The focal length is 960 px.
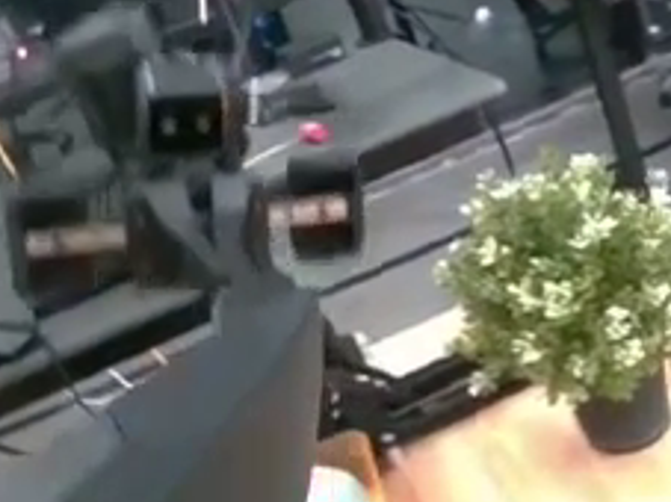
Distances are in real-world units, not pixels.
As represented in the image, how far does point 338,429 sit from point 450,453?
3.93 inches

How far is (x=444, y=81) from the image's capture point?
1.325 meters

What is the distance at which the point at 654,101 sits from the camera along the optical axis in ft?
12.442

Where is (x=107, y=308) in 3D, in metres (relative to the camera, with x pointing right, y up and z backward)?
(-0.267, -0.066, -1.198)

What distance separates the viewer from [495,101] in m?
1.206

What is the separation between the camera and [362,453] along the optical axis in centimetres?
74.5

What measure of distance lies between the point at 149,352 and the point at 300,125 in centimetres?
42.3

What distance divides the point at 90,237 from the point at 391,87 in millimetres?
929

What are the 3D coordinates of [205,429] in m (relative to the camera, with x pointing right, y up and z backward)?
(-0.009, -0.013, -0.074)

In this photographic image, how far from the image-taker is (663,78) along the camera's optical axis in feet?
12.966

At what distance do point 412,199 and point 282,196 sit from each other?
3100mm

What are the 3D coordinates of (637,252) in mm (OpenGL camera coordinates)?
(199, -1, -614)

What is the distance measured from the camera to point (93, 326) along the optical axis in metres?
1.167

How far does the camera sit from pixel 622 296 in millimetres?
608

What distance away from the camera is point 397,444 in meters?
0.831

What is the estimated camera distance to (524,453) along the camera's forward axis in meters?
0.758

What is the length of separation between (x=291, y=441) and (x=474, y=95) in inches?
45.89

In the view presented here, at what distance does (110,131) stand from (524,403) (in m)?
0.431

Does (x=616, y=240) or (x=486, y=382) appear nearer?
(x=616, y=240)
